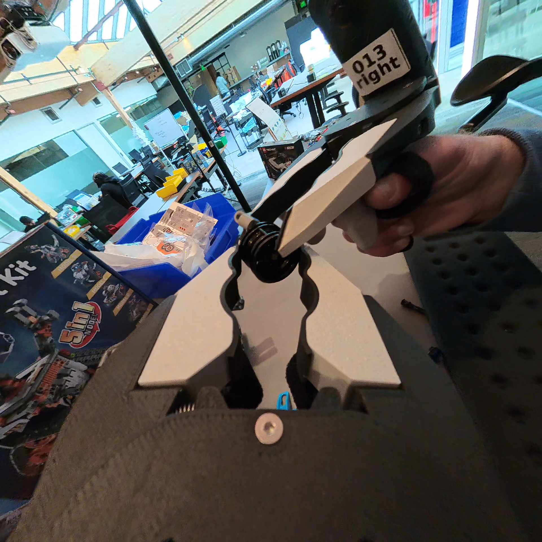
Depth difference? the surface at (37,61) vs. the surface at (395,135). 115.6 inches
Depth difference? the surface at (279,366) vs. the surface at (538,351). 3.9 inches
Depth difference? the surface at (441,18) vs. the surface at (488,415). 114.1 inches
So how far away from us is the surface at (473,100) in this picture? 13.9 inches
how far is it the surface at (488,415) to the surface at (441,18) 198.1 inches
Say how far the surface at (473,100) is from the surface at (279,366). 19.5 inches
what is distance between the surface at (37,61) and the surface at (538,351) 207.1 inches
